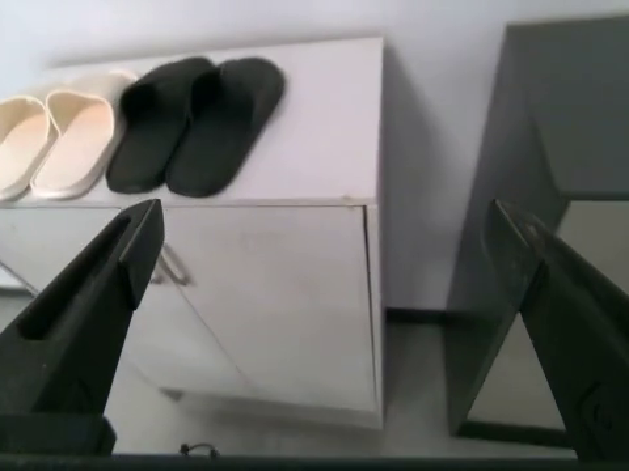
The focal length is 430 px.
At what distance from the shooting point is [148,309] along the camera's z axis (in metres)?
0.596

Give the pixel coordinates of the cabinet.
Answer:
(325, 131)

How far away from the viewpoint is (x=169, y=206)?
1.358ft

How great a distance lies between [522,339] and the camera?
0.535m

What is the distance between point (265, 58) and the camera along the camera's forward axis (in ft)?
1.725

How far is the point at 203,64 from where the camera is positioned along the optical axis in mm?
507
